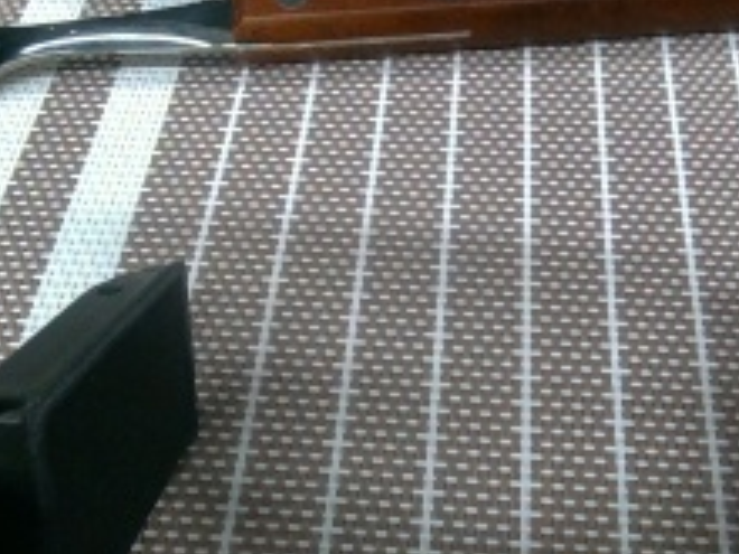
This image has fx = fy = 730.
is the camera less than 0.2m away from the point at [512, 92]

Yes.

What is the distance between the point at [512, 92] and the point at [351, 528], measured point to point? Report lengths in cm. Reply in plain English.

The point at [351, 528] lies at a distance from the point at [512, 92] of about 7.9cm.

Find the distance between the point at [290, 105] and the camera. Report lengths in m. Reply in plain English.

Along the camera's viewing axis, the point at [290, 105] is 0.129m out.

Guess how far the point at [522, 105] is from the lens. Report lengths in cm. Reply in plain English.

The range from the camera to the point at [522, 105] is 12.7cm.

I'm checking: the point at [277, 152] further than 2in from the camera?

Yes.

